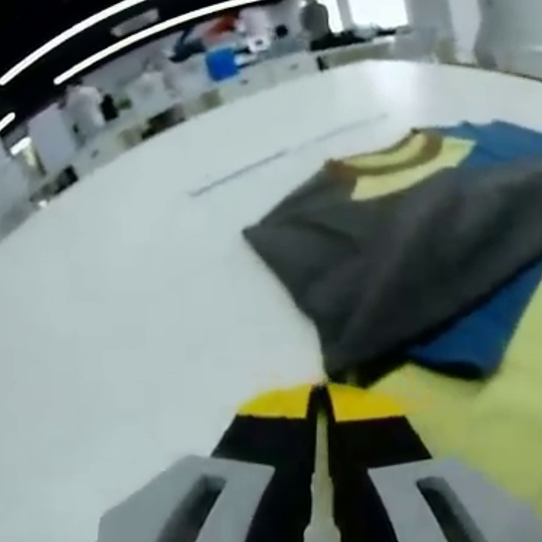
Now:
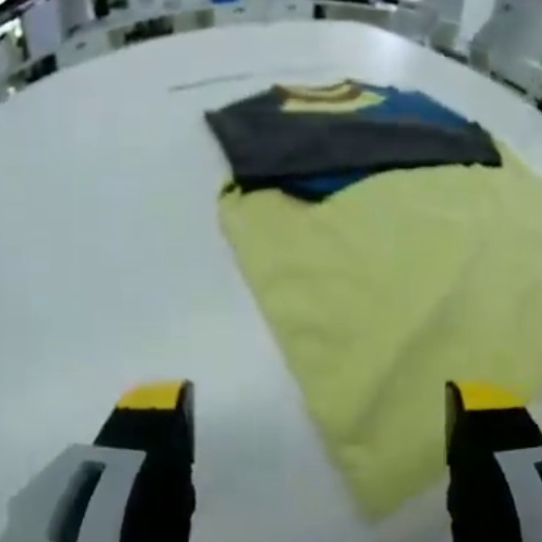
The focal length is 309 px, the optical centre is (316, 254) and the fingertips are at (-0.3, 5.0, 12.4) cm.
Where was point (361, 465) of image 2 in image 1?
out of view
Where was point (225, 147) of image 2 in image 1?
[290, 288]
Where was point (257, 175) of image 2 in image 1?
[370, 344]
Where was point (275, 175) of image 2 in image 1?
[398, 340]
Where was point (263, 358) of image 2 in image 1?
out of view
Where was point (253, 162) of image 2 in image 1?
[351, 318]
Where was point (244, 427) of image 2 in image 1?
out of view
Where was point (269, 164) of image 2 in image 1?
[377, 312]
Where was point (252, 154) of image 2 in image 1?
[343, 304]
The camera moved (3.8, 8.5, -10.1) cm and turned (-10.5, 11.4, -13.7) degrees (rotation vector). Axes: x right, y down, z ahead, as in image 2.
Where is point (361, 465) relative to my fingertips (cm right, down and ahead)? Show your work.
Same point in image 1: out of view, so can't triangulate
Depth ~ 12.2 cm
Right of the camera ~ 2.2 cm
Down from the camera ~ 10.1 cm
Offset = (right, down, depth) - fingertips = (2.2, 10.1, 12.2) - (-0.3, 5.0, 12.4) = (2.5, 5.1, -0.2) cm
Would the fingertips close on that exact spot? no
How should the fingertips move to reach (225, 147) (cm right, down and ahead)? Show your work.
Same point in image 1: (290, 288)
Lens distortion: too large to triangulate
Depth ~ 26.6 cm
Right of the camera ~ -8.4 cm
Down from the camera ~ -9.9 cm
Offset = (right, down, depth) - fingertips = (-8.4, -9.9, 26.6) - (-0.3, 5.0, 12.4) = (-8.1, -14.9, 14.2) cm
Would the fingertips close on that exact spot? no
